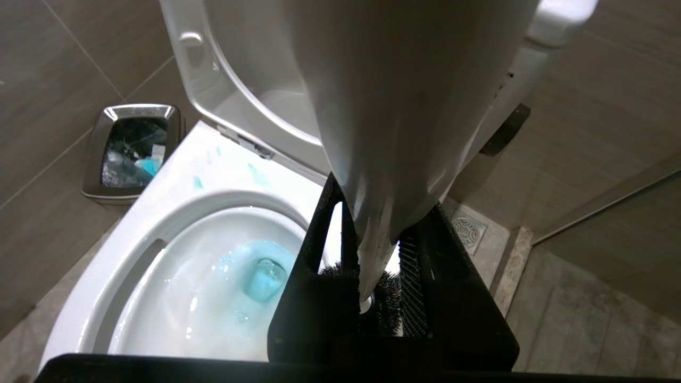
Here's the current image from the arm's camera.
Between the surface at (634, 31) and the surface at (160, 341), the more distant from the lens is the surface at (160, 341).
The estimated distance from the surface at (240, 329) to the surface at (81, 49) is 59.5 cm.
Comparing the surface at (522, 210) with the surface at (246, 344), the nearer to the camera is the surface at (246, 344).
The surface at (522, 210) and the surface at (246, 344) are 71.8 cm apart.
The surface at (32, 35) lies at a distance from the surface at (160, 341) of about 54.6 cm.
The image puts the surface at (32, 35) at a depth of 56.0 cm.
